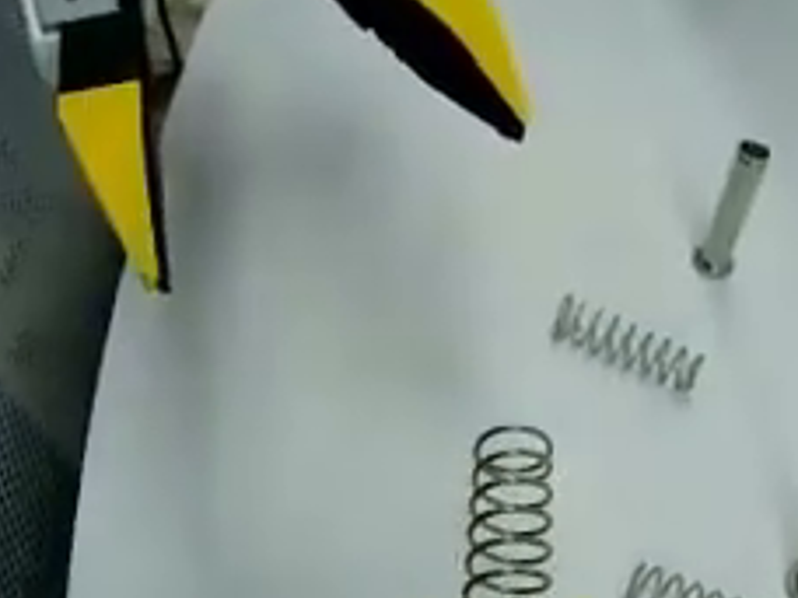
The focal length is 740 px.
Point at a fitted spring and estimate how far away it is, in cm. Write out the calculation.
Position in the image: (586, 330)
Edges: (557, 316), (695, 377)
Span in the image = √((695 - 557)² + (377 - 316)²) = 151 px
Physical span ≈ 5.2 cm
Distance = focal length × physical span / span in the image = 740 × 5.2 / 151 = 25.5 cm
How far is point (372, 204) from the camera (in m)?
0.289
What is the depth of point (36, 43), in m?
0.151
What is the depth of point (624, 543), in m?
0.208
